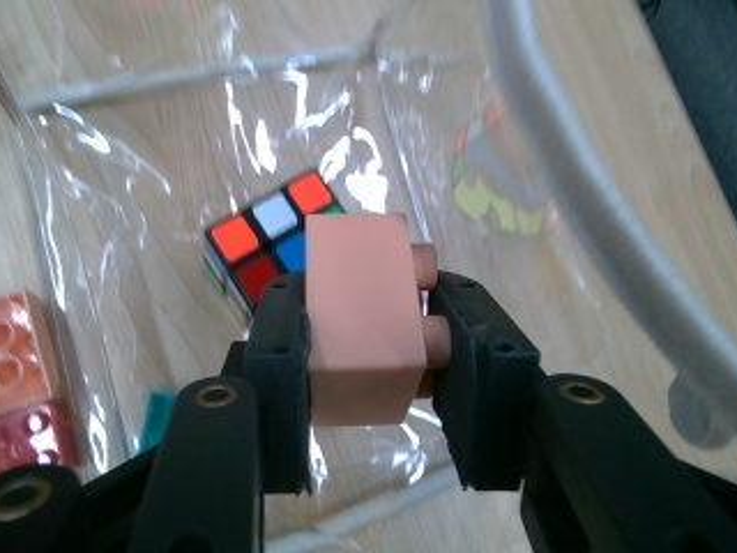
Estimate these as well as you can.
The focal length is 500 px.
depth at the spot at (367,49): 29.4 centimetres
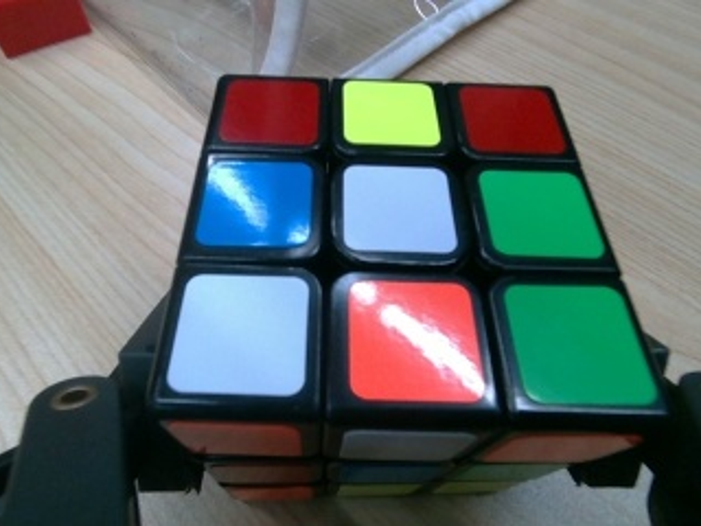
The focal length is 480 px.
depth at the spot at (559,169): 7.1 centimetres
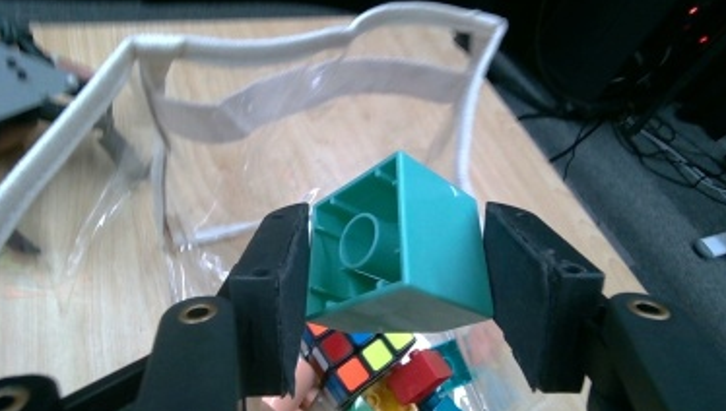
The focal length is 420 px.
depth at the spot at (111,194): 34.1 centimetres
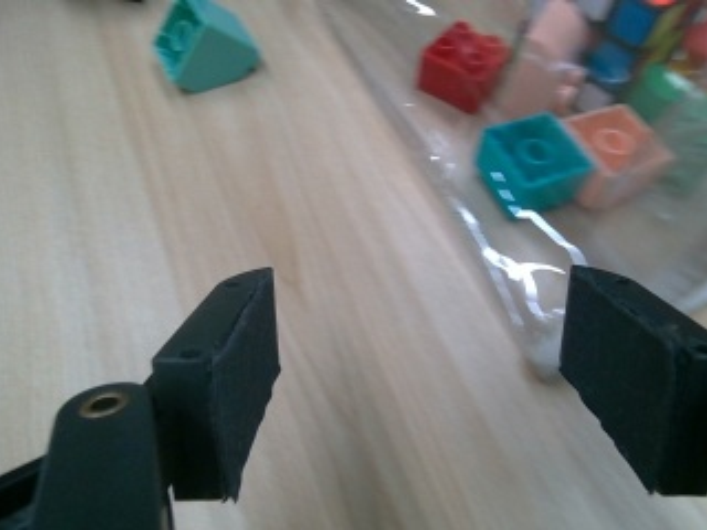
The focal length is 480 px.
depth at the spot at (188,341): 7.1 centimetres
